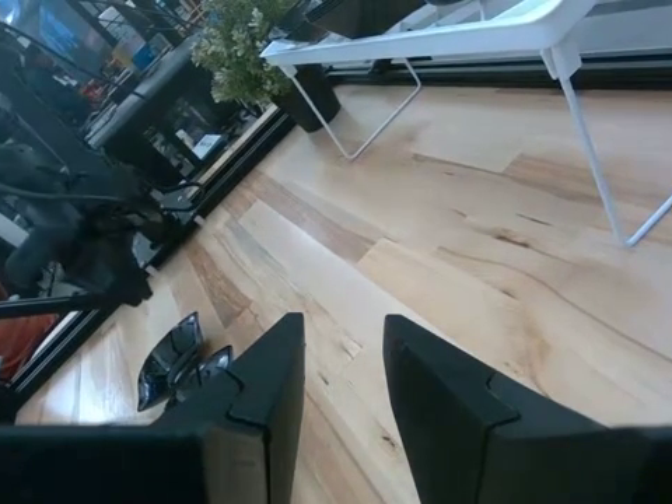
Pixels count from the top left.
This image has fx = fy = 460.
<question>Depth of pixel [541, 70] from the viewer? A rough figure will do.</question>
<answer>Roughly 41 centimetres</answer>
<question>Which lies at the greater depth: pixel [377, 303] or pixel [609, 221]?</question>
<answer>Pixel [377, 303]</answer>
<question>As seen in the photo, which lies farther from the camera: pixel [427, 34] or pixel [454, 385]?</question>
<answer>Pixel [427, 34]</answer>
